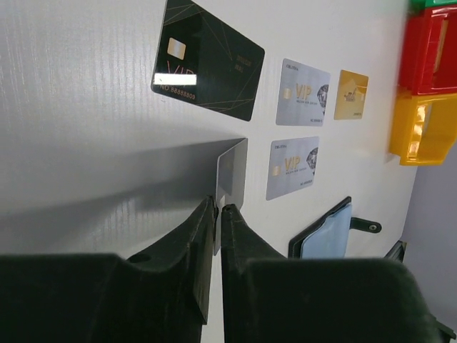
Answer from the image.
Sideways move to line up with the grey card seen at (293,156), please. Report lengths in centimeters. 6.6 cm to the right, more or less.
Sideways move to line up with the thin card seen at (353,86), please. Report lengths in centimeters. 15.3 cm to the right, more or less.
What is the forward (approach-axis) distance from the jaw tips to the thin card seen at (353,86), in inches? 8.3 in along the approach axis.
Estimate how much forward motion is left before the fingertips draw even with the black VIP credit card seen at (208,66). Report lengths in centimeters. Approximately 8.1 cm.
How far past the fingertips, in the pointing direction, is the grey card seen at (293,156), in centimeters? 10.4 cm ahead.
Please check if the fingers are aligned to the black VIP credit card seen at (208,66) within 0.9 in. no
